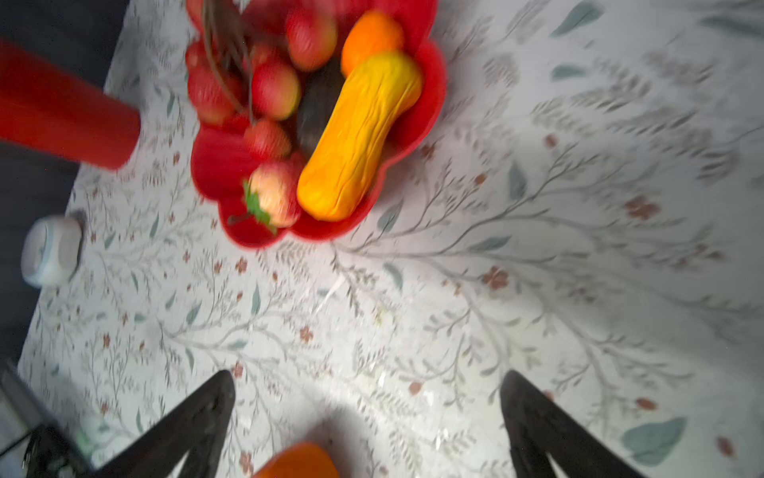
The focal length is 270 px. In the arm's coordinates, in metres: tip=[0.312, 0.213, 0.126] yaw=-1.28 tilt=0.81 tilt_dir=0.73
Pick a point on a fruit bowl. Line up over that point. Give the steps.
Fruit bowl: at (224, 163)
Spot straight below the gripper: (429, 343)
Offset right in the image: about -0.191 m
Offset up in the image: about 0.157 m
Image right, in the arm's axes = (cos(yaw), sin(yaw)) = (cos(-1.28), sin(-1.28)) = (0.287, -0.958)
Image up, in the arm's axes = (-sin(yaw), cos(yaw)) = (0.958, 0.287)
Move = offset right * image right + offset up * image up = -0.191 * (0.287, -0.958) + 0.157 * (0.958, 0.287) = (0.096, 0.228) m
Target = tip + move = (0.312, 0.213) + (0.096, 0.228) = (0.408, 0.441) m
Distance to move = sqrt(0.096^2 + 0.228^2) = 0.247 m
Lined up before moving (within 0.02 m)? 0.247 >= 0.02, so no
